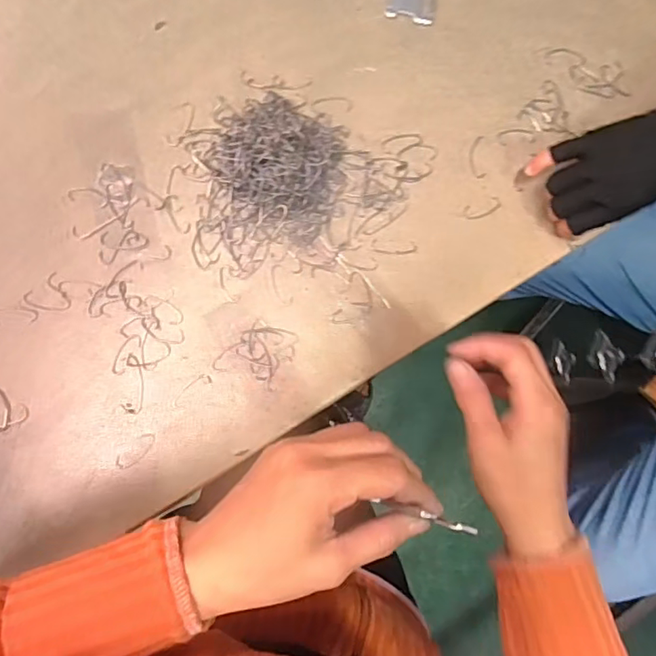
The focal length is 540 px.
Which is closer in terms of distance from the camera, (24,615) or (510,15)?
(24,615)

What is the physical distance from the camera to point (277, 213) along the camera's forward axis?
466 mm

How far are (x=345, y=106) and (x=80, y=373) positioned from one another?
0.326 metres

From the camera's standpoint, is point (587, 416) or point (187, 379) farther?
point (587, 416)

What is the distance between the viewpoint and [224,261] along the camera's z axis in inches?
18.32

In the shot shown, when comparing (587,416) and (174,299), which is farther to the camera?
(587,416)

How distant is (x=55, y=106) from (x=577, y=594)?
0.524 metres

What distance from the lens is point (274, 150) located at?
1.451ft

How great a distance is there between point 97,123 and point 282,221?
0.581 feet

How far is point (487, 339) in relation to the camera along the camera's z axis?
0.343 meters

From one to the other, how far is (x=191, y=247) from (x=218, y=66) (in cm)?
16.2

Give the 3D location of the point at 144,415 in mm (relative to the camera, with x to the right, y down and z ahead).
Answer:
(-155, 74, 450)

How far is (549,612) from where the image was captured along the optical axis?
297 mm

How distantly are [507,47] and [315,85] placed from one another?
186 millimetres

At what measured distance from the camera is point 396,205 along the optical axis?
0.487m

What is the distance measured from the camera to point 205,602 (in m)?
0.243

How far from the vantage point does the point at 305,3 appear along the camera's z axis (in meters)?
0.492

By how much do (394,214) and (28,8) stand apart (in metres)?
0.357

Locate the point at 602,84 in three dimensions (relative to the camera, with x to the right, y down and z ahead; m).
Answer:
(0.256, -0.227, 0.515)

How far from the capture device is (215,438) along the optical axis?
45.8 cm

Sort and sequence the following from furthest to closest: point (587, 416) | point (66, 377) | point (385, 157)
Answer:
point (587, 416), point (385, 157), point (66, 377)

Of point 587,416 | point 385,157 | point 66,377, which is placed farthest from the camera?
point 587,416

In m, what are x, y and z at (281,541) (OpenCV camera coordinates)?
(-0.021, 0.095, 0.238)
